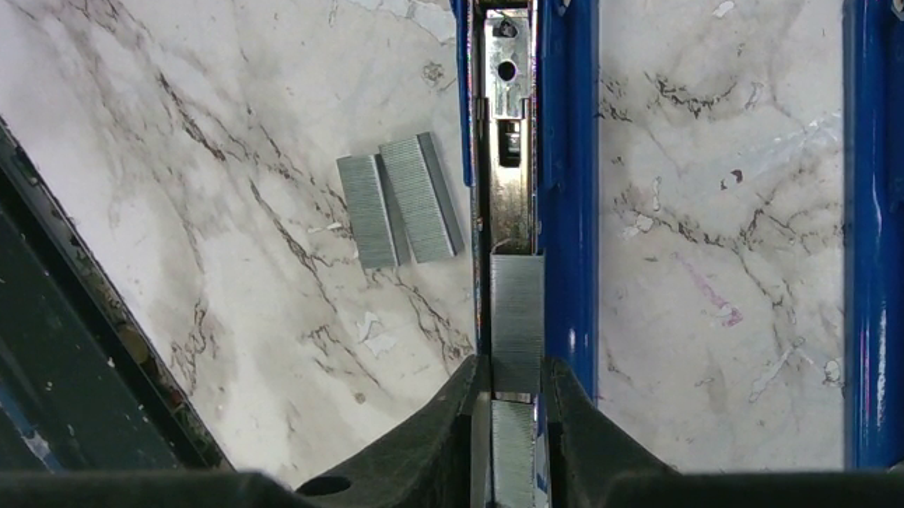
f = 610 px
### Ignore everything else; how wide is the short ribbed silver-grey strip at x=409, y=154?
It's about 14 millimeters across.

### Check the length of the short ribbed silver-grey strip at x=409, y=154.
Roughly 34 millimeters at its longest.

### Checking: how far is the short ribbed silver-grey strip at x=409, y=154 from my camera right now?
Its depth is about 165 millimeters.

